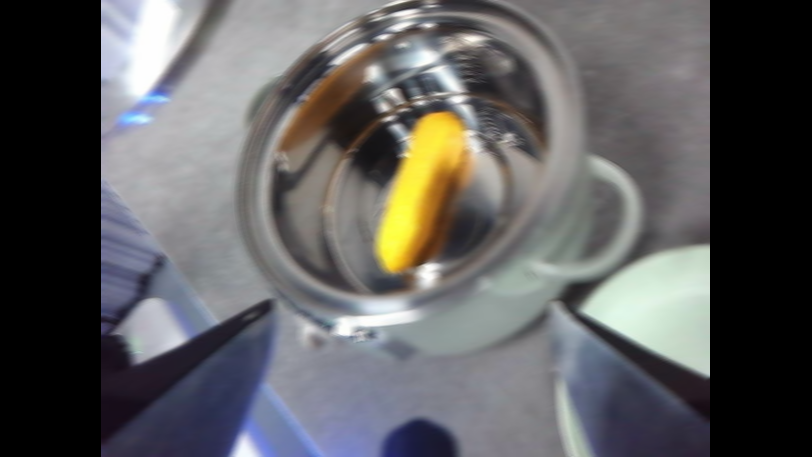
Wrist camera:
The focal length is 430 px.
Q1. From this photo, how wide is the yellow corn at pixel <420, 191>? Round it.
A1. approx. 4 cm

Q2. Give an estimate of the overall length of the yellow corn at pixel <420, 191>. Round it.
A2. approx. 13 cm

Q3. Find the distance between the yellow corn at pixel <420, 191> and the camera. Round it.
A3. approx. 31 cm

